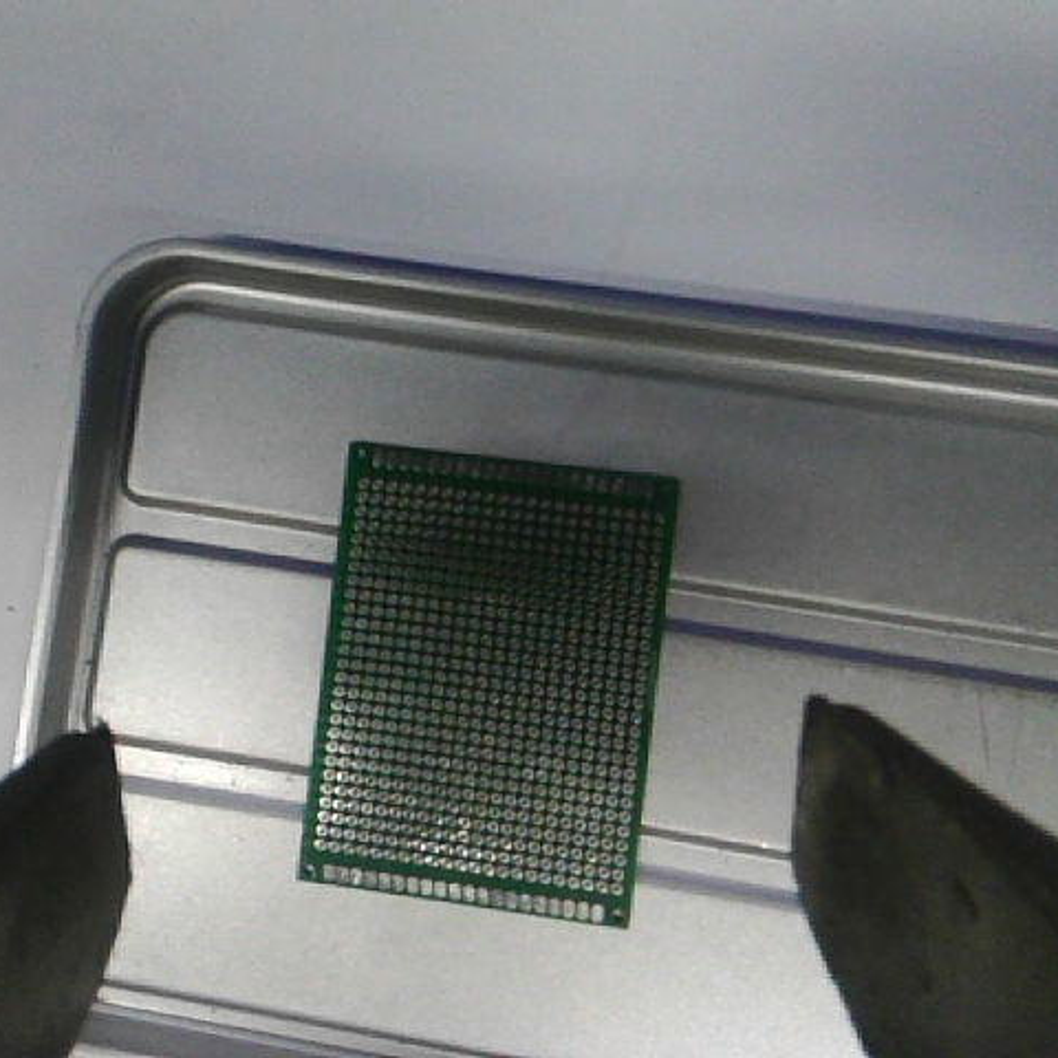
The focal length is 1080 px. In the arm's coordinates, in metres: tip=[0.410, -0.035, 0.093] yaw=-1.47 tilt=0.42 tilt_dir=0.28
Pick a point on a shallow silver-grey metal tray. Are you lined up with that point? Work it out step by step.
Shallow silver-grey metal tray: at (404, 309)
Where the gripper would land: (498, 705)
Error right in the picture: about -0.015 m
Error up in the picture: about 0.073 m
Picture right, in the arm's axes = (cos(yaw), sin(yaw)) = (cos(-1.47), sin(-1.47)) = (0.101, -0.995)
Picture up, in the arm's axes = (-sin(yaw), cos(yaw)) = (0.995, 0.101)
Move = error right * picture right + error up * picture up = -0.015 * (0.101, -0.995) + 0.073 * (0.995, 0.101) = (0.071, 0.022) m
Target = tip + move = (0.410, -0.035) + (0.071, 0.022) = (0.481, -0.013) m
Length of the move = sqrt(0.071^2 + 0.022^2) = 0.074 m
Lined up (within 0.02 m)? 0.074 >= 0.02, so no
